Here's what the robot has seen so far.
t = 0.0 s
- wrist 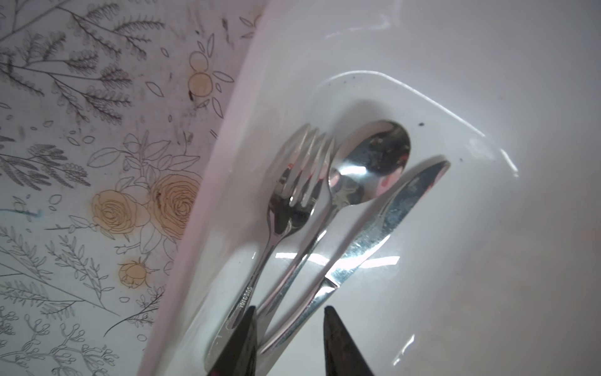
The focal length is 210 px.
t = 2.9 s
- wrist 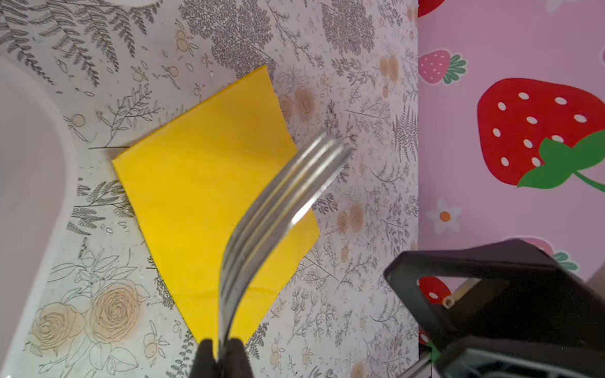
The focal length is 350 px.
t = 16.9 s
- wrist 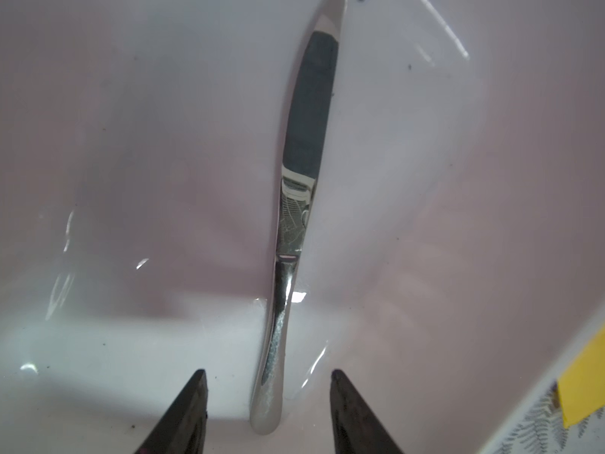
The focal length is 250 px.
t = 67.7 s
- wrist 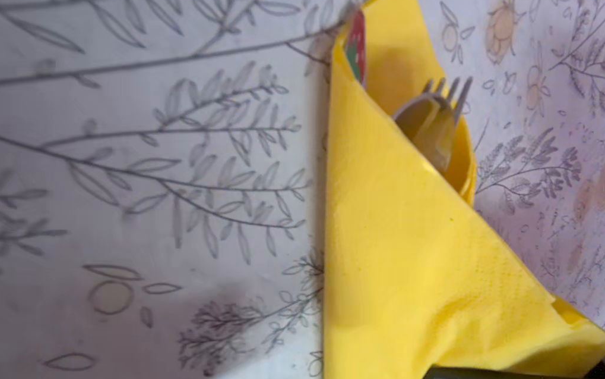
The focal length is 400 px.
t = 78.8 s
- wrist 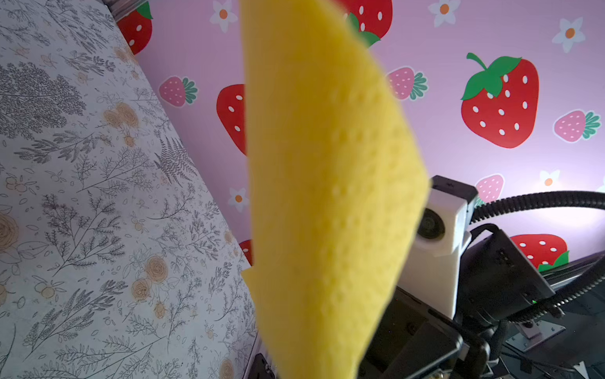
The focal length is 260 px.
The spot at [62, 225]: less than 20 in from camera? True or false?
True

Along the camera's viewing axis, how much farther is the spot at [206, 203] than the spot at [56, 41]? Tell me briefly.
Looks like 7.5 in.

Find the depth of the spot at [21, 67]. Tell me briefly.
The depth is 13.6 in.

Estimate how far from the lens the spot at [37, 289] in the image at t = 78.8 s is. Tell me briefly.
Its depth is about 10.7 in.

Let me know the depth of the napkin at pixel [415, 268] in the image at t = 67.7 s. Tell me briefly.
Its depth is about 4.4 in.

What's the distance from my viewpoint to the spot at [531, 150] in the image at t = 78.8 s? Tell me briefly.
Somewhere near 22.7 in.

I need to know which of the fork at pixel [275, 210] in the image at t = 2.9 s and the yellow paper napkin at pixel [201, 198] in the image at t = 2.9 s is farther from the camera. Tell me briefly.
I think the yellow paper napkin.

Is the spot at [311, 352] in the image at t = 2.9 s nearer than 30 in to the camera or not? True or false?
True

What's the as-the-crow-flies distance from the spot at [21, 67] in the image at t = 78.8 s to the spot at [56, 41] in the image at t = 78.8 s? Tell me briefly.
Best guess: 3.6 in.

